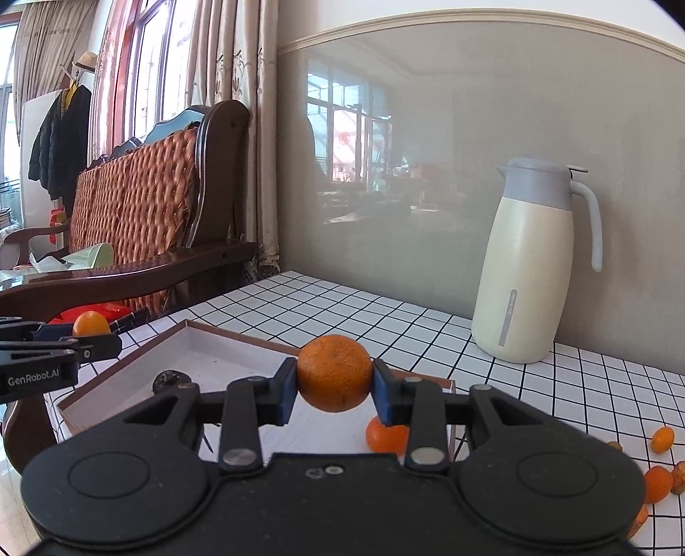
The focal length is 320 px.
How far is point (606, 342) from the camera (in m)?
0.393
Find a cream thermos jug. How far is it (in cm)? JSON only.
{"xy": [529, 255], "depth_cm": 34.1}
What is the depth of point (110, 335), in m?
0.185
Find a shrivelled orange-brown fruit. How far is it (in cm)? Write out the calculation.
Location: (334, 365)
Edges: (332, 335), (336, 412)
Apparent span = √((336 - 332)² + (412 - 335)²) = 77 px
Real span ≈ 3.3 cm
Distance = focal length × real span / apparent span = 320 × 3.3 / 77 = 13.7 cm
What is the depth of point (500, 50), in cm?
36.8
